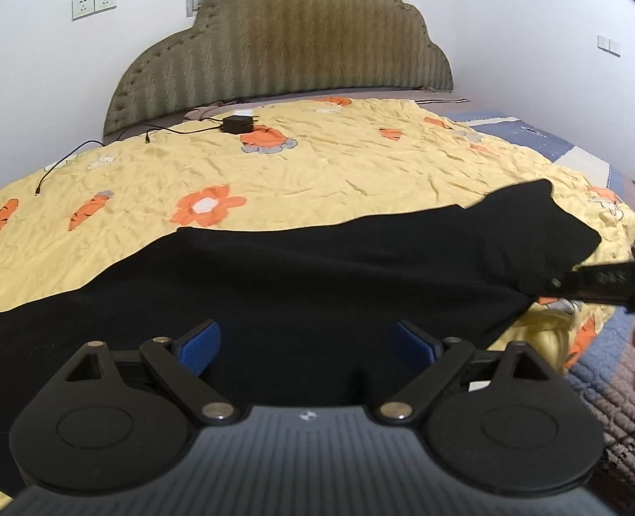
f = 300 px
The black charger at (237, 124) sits 59.7 cm from the camera.
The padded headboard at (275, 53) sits 103.2 cm from the camera.
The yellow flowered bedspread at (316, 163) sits 44.9 cm from the camera.
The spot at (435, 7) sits 135.1 cm from the camera.
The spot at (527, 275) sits 24.4 cm from the camera.
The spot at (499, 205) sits 35.0 cm from the camera.
